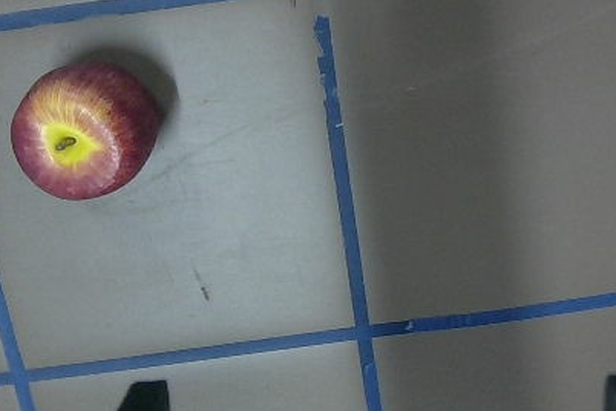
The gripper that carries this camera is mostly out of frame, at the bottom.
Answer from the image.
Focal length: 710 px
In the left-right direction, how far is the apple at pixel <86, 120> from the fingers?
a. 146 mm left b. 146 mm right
a.

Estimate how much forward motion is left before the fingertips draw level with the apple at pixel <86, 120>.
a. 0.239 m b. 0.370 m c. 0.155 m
a.

